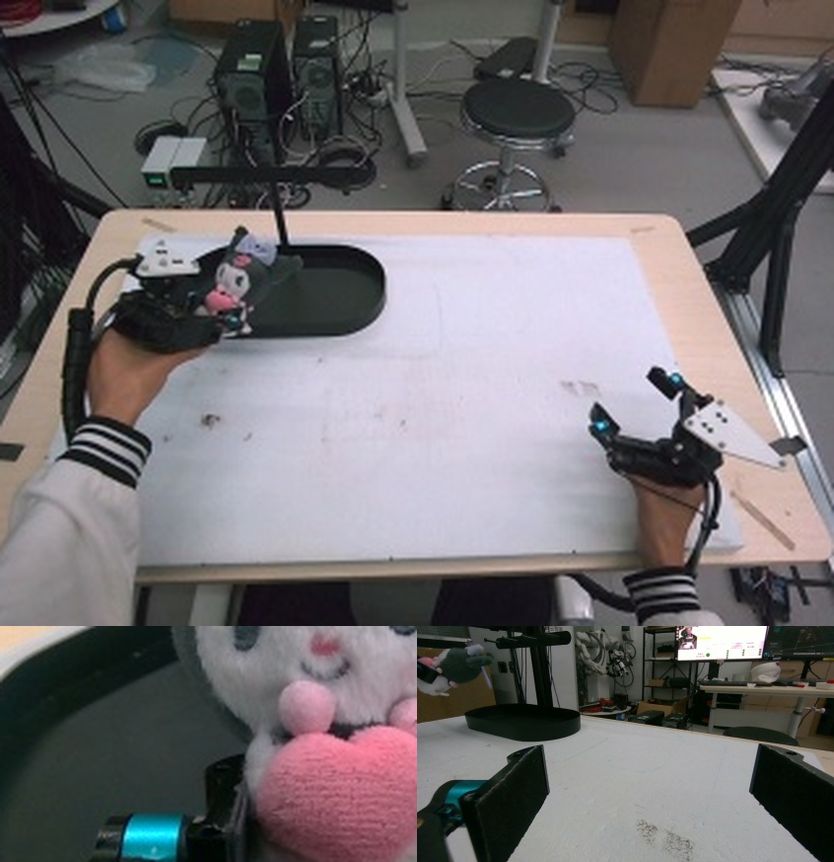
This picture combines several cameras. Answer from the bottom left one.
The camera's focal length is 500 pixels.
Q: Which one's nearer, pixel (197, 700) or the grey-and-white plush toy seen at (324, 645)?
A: The grey-and-white plush toy seen at (324, 645) is in front.
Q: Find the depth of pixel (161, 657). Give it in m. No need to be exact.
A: About 0.30 meters from the camera.
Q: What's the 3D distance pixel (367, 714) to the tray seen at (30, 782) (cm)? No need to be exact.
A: ~23 centimeters
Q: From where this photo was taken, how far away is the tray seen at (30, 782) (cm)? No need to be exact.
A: It's about 27 centimeters away.
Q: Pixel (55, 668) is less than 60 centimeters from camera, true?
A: yes
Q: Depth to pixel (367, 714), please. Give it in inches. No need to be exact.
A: 3 inches or so.
